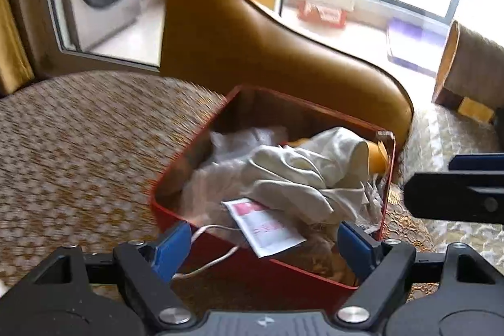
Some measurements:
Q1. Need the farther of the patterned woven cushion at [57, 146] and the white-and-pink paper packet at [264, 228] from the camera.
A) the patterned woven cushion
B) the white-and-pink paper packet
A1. A)

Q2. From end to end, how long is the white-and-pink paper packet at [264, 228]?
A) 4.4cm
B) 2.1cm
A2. A)

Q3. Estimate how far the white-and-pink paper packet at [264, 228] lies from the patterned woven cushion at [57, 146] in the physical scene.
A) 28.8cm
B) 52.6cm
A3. A)

